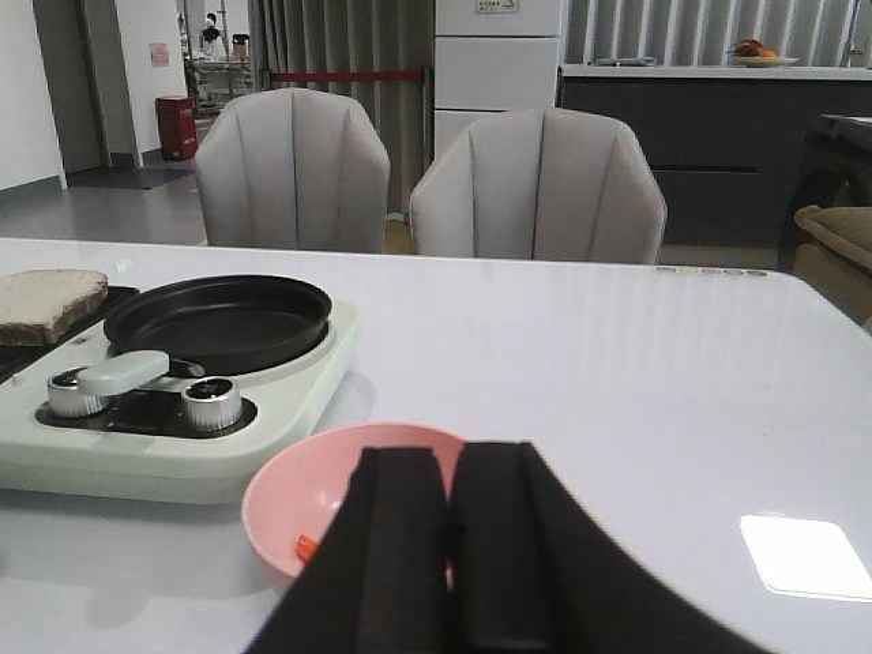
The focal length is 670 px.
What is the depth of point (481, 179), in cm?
134.2
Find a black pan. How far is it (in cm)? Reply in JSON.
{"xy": [240, 323], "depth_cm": 55.5}
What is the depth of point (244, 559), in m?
0.378
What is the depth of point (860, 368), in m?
0.613
